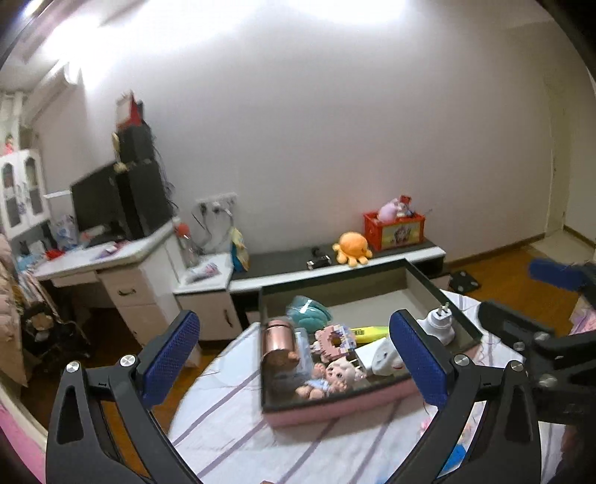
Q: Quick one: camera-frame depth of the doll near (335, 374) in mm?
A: 226 millimetres.
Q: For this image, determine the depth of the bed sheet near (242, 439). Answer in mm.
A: 185 millimetres.
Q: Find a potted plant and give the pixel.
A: Not in this picture.
